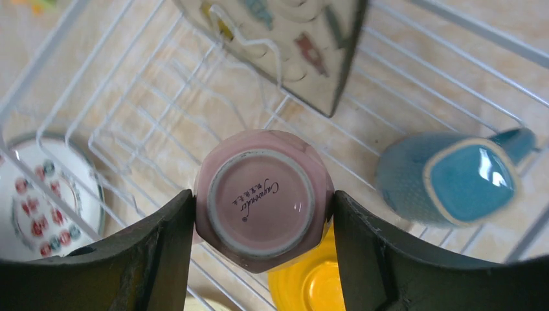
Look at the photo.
1. Judging from the image, how far is the blue cup located at (453,178) from the yellow bowl located at (304,285)?
approximately 14 centimetres
2. Before the grasp: does the pink cup located at (262,195) fit within a 5 centimetres grip aperture?
no
3. Which is the more distant of the blue cup located at (453,178) and the pink cup located at (262,195)?
the blue cup
4. Camera-to-yellow bowl located at (304,285) range?
approximately 23 centimetres
